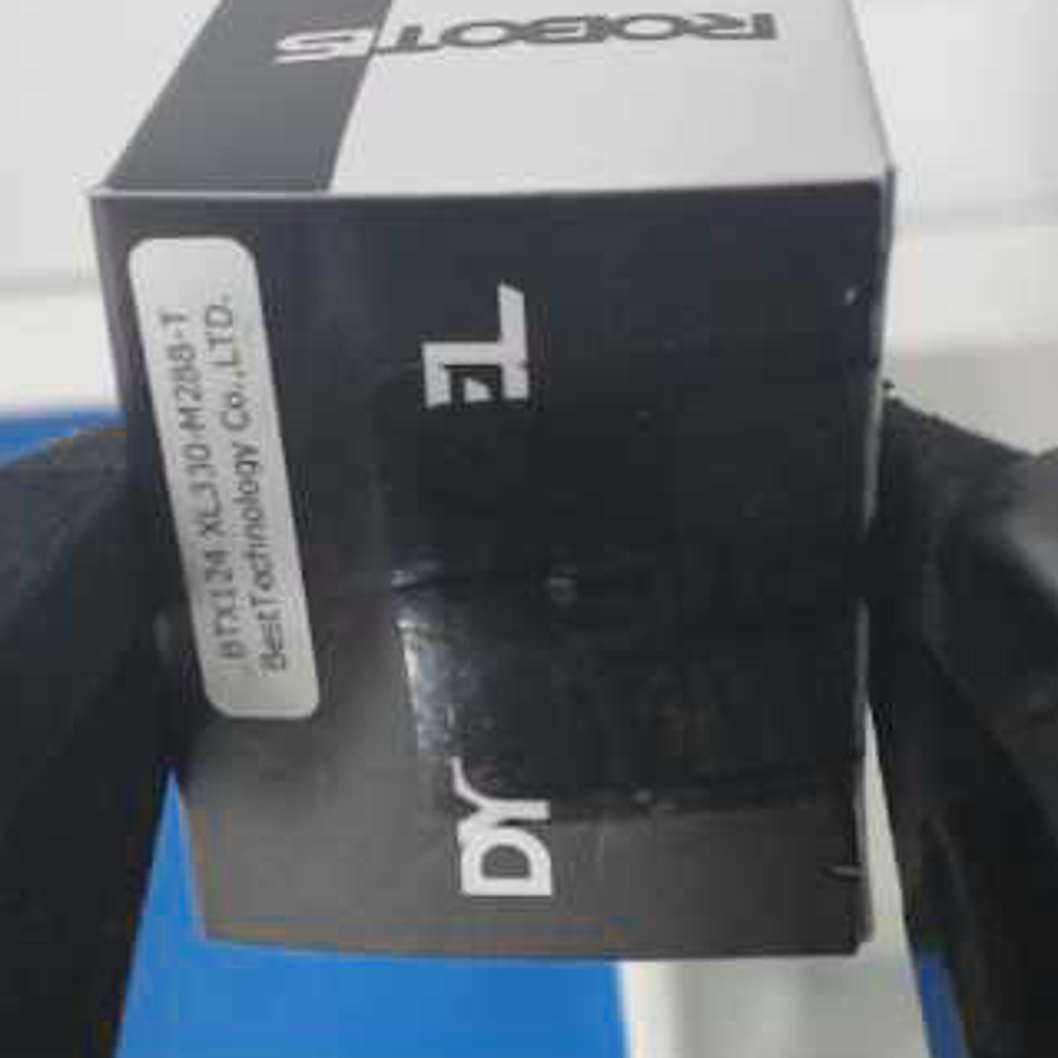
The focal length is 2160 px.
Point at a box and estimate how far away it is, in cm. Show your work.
Pixel: (492, 253)
Edges: (131, 451), (873, 451)
Size in the image = 873 - 131 = 742 px
Actual size: about 4.7 cm
Depth = focal length * actual size / size in the image = 2160 * 4.7 / 742 = 13.7 cm
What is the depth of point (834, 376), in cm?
13.1
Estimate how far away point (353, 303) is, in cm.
13.0
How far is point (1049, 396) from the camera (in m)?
0.341
